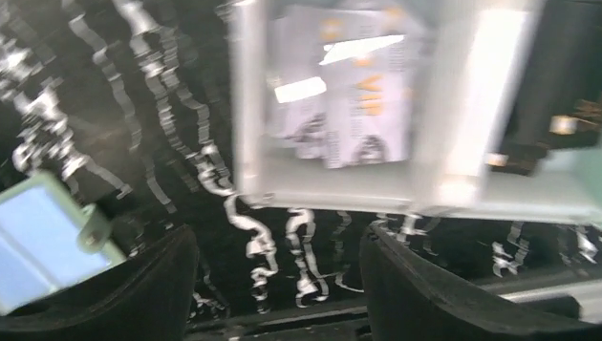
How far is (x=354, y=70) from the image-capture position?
25.9cm

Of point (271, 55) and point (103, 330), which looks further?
point (271, 55)

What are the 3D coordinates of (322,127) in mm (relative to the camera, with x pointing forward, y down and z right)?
(277, -28, 14)

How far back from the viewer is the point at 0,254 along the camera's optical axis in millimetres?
353

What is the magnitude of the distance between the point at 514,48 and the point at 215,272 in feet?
0.94

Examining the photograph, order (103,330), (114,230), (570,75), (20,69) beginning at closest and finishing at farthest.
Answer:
(103,330) → (570,75) → (20,69) → (114,230)

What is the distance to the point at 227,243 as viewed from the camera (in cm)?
35.1

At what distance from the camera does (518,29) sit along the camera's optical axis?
0.615 feet

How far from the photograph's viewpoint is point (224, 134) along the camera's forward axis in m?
0.30

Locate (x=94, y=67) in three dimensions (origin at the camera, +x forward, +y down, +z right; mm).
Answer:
(279, -71, -142)

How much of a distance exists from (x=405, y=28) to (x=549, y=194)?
0.15 m

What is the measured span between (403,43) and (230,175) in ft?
0.51

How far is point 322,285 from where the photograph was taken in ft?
1.22

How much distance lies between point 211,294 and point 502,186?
0.26 meters

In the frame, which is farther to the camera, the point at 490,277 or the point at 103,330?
the point at 490,277

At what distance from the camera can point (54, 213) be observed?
0.33m

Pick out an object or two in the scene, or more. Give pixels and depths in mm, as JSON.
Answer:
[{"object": "pale card", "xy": [345, 99], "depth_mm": 267}, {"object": "dark card", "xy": [565, 89], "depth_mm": 255}, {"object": "holder", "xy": [21, 243], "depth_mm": 346}, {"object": "tray", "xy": [336, 196], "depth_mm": 273}]

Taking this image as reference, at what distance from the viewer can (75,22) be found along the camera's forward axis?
10.41 inches
